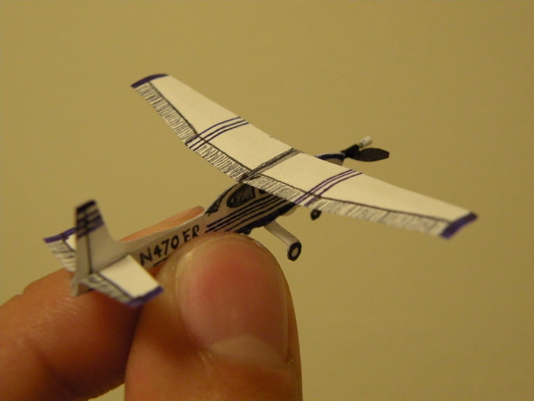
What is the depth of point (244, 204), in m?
0.09
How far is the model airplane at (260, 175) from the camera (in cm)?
10.1
